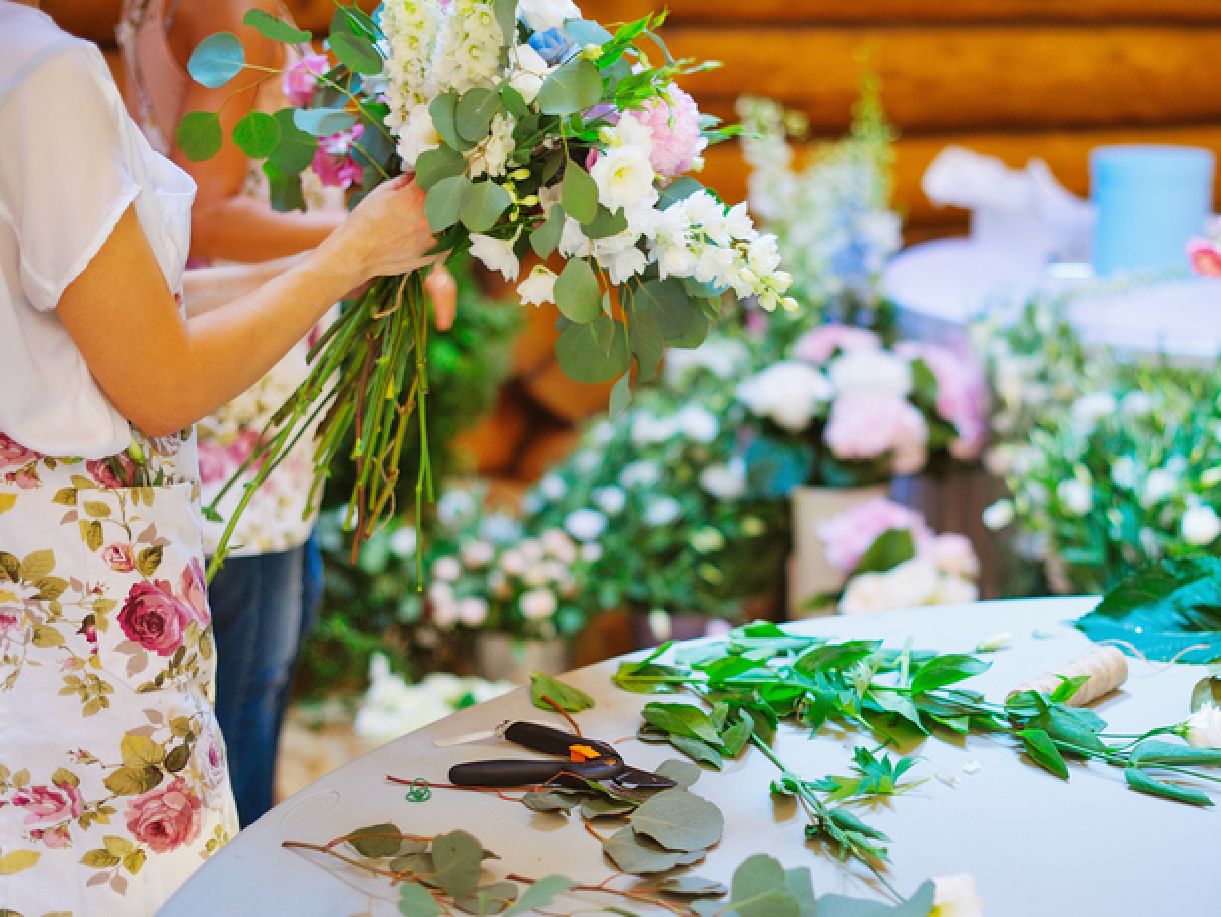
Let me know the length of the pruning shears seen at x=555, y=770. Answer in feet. 0.7
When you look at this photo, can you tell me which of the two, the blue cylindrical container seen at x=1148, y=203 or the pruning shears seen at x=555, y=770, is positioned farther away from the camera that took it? blue cylindrical container
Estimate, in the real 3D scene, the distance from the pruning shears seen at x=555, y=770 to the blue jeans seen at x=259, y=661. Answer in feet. 2.4
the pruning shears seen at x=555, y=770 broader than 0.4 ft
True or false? False.
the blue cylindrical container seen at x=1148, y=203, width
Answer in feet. 0.7
